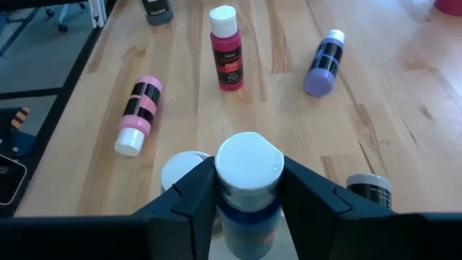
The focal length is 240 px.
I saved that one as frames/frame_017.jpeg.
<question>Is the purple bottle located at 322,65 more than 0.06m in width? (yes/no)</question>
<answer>no</answer>
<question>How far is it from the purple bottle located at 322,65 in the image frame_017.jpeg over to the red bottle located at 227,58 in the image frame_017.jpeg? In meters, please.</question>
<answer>~0.110m</answer>
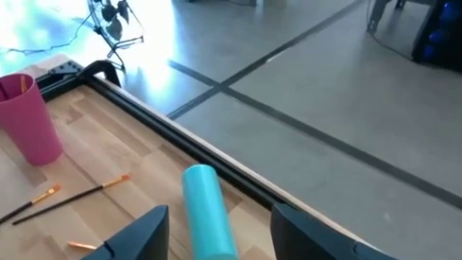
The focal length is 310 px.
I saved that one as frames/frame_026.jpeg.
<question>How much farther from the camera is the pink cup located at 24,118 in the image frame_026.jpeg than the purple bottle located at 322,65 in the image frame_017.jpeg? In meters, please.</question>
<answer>0.164m</answer>
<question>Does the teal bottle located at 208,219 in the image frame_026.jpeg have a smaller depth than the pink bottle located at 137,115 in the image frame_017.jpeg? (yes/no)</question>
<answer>no</answer>
